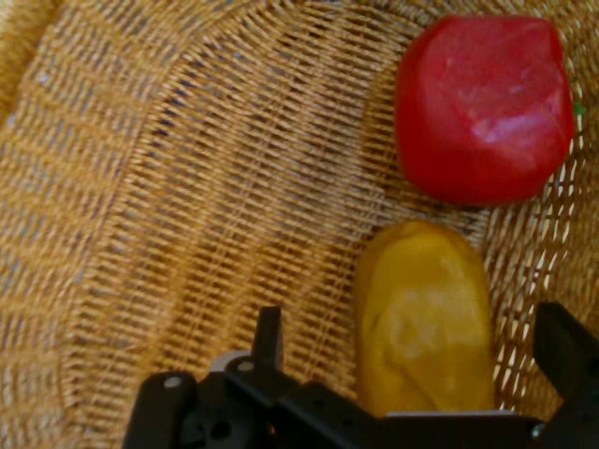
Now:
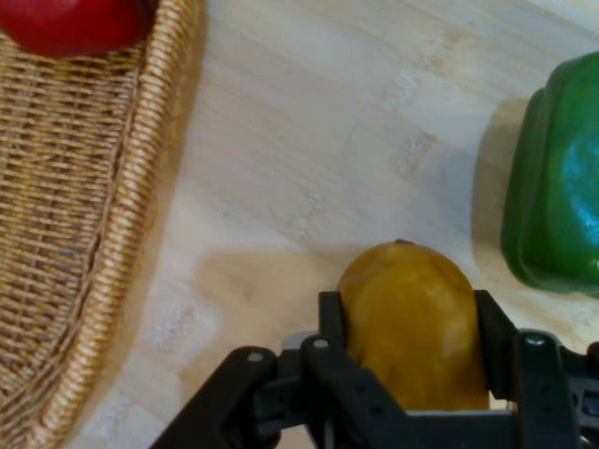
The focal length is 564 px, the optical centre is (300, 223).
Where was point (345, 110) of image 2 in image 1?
out of view
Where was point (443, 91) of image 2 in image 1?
out of view
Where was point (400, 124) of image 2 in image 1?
out of view
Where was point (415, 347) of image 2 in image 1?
out of view
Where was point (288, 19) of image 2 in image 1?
out of view
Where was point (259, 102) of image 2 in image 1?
out of view
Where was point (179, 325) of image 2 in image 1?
out of view
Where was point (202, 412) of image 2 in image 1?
on the gripper
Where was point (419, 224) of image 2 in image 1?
out of view
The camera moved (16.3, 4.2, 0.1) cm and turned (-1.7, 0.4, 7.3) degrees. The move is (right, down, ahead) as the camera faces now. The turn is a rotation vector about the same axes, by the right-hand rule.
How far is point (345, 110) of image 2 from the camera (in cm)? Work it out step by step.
In image 1: out of view, so can't triangulate
Depth ≈ 25.5 cm
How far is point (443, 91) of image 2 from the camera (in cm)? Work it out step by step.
In image 1: out of view, so can't triangulate
Depth ≈ 25.1 cm
